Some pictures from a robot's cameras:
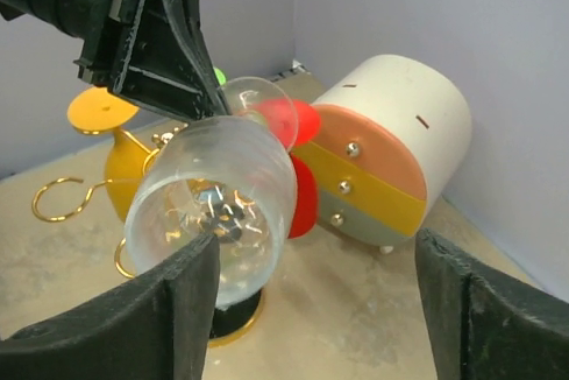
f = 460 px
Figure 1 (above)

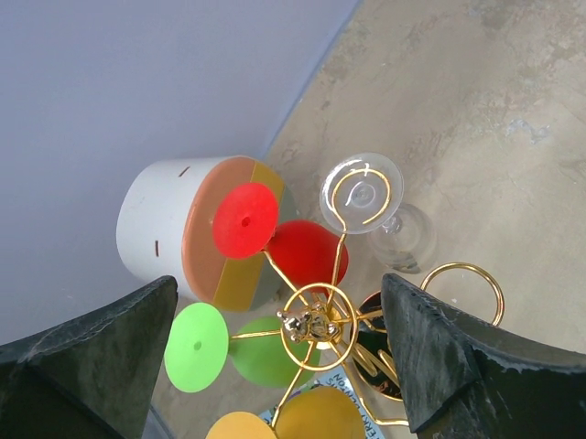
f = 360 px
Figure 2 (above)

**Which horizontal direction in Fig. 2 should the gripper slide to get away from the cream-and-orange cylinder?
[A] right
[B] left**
[A]

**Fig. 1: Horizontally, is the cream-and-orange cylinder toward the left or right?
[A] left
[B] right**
[B]

